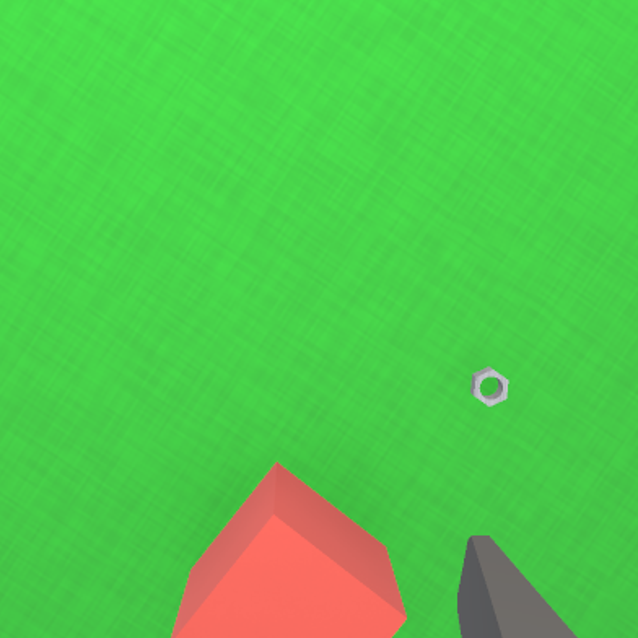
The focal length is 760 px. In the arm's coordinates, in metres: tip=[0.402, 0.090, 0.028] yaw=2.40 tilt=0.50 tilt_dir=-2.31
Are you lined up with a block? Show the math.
Block: at (288, 594)
Spot straight below the gripper: (256, 391)
Error right in the picture ≈ 0.010 m
Error up in the picture ≈ -0.041 m
Picture right, in the arm's axes = (cos(yaw), sin(yaw)) = (cos(2.40), sin(2.40)) = (-0.737, 0.675)
Picture up, in the arm's axes = (-sin(yaw), cos(yaw)) = (-0.675, -0.737)
Move = error right × picture right + error up × picture up = 0.010 × (-0.737, 0.675) + (-0.041) × (-0.675, -0.737) = (0.020, 0.037) m
Goal = tip + move = (0.402, 0.090) + (0.020, 0.037) = (0.422, 0.127) m
Length of the move = √(0.020² + 0.037²) = 0.042 m
Lined up (within 0.02 m)? 0.042 ≥ 0.02, so no
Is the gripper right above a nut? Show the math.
Nut: at (497, 394)
Spot straight below the gripper: (256, 391)
Error right in the picture ≈ 0.072 m
Error up in the picture ≈ 0.001 m
Picture right, in the arm's axes = (cos(yaw), sin(yaw)) = (cos(2.40), sin(2.40)) = (-0.737, 0.675)
Picture up, in the arm's axes = (-sin(yaw), cos(yaw)) = (-0.675, -0.737)
Move = error right × picture right + error up × picture up = 0.072 × (-0.737, 0.675) + 0.001 × (-0.675, -0.737) = (-0.054, 0.048) m
Goal = tip + move = (0.402, 0.090) + (-0.054, 0.048) = (0.348, 0.138) m
Length of the move = √((-0.054)² + 0.048²) = 0.072 m
Lined up (within 0.02 m)? 0.072 ≥ 0.02, so no
